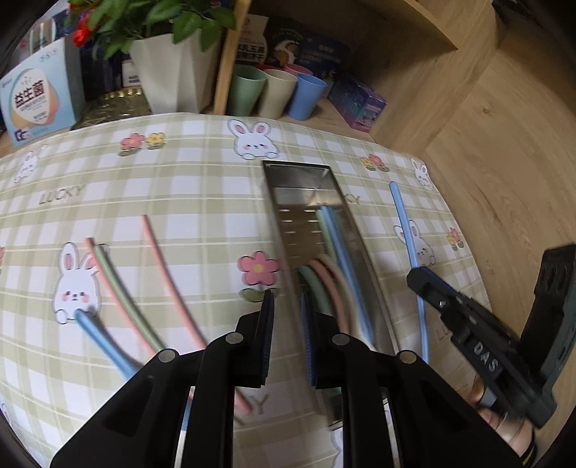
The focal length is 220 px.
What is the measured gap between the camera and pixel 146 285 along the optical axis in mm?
176

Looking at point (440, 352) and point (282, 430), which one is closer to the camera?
point (282, 430)

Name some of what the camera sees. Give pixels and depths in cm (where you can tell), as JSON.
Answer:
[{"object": "blue spoon handle", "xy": [100, 335]}, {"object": "held stick", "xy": [406, 230], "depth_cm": 17.2}]

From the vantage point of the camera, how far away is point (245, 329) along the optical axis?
0.09 m

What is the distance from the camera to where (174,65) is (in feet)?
0.77

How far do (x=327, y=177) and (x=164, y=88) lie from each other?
31.1cm

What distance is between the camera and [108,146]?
0.798 ft

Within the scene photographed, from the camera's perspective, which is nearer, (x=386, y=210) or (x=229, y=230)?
(x=229, y=230)

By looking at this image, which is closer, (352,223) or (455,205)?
(352,223)

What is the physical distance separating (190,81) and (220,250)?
0.29 m

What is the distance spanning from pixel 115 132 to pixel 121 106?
0.588 ft

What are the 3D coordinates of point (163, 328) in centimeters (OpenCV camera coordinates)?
(-11.1, 8.3, 16.2)

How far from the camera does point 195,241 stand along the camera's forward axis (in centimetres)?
21.7

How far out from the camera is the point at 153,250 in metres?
0.20

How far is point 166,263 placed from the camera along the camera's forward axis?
7.67 inches

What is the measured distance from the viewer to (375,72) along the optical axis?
48.3 cm

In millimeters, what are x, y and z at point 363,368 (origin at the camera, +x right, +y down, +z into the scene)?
(25, 44, 60)

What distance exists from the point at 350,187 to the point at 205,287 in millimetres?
268
